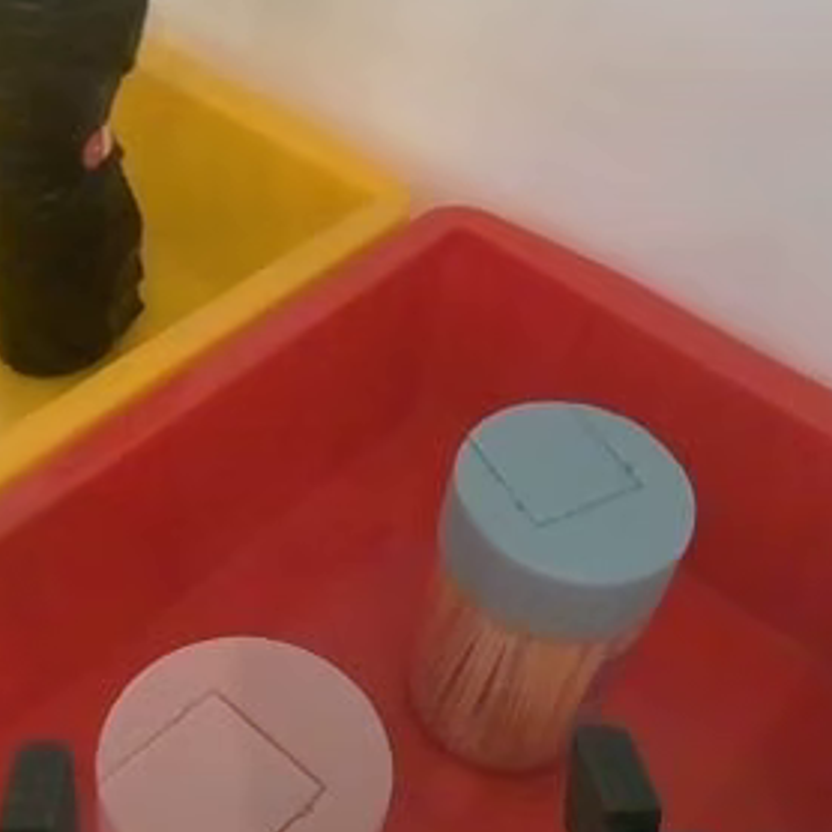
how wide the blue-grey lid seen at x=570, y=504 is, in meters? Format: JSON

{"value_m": 0.046}

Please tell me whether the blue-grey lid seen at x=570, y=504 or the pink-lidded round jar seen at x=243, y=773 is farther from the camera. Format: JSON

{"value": "blue-grey lid"}

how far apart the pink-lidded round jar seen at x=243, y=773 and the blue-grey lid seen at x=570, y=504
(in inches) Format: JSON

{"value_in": 3.5}

